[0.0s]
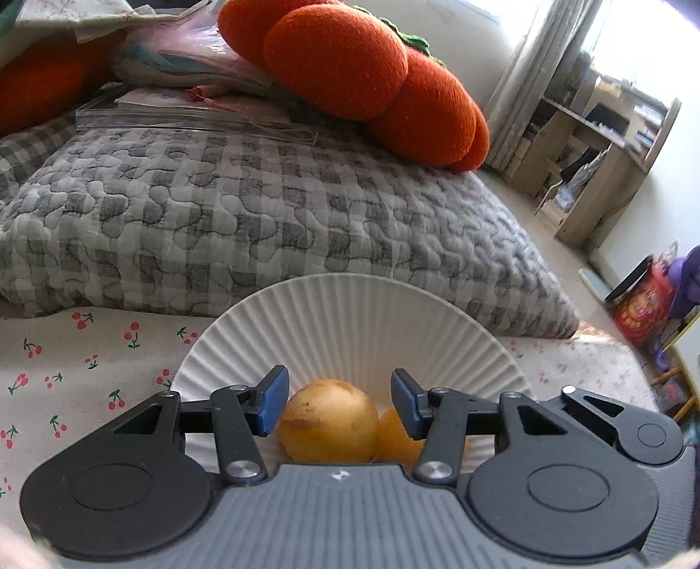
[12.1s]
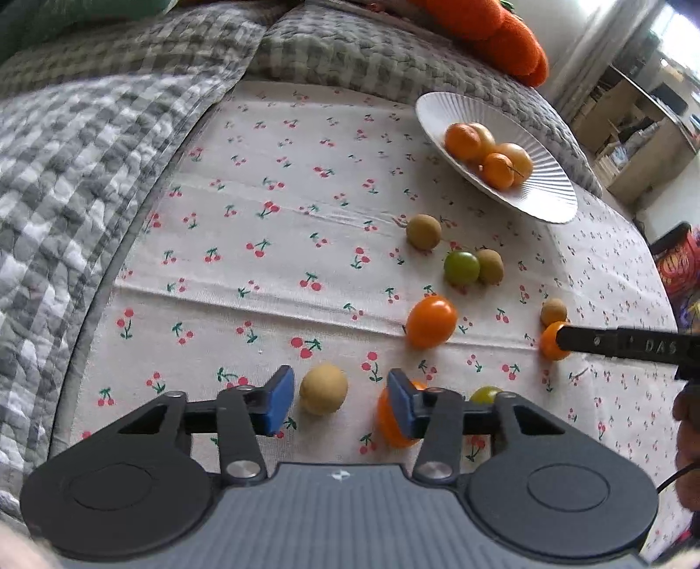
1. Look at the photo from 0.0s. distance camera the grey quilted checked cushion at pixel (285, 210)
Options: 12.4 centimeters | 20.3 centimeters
20.3 centimeters
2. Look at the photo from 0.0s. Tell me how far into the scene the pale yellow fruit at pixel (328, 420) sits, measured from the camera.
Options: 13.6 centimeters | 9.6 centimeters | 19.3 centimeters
13.6 centimeters
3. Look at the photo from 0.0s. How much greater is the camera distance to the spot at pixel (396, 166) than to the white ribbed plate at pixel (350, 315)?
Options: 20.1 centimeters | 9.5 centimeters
9.5 centimeters
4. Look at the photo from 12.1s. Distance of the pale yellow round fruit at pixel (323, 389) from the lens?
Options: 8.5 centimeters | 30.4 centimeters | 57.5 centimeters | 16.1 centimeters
16.1 centimeters
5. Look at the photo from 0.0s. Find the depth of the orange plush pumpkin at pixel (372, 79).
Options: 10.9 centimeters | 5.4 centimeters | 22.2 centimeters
22.2 centimeters
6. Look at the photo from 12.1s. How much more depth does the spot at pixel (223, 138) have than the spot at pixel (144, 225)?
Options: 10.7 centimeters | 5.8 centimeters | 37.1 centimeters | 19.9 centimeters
5.8 centimeters
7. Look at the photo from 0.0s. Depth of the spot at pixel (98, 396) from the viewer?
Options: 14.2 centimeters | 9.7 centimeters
14.2 centimeters
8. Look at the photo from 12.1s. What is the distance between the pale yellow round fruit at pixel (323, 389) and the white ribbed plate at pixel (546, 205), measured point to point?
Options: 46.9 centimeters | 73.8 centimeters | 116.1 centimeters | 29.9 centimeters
29.9 centimeters
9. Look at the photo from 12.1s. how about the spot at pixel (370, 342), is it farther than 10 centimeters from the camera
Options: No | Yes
Yes
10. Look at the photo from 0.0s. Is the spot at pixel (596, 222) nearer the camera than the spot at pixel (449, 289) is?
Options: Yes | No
No
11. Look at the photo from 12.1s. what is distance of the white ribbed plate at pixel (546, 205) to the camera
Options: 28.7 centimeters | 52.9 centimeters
28.7 centimeters
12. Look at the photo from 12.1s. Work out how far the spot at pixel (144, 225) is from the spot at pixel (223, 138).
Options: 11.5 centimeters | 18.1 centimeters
11.5 centimeters
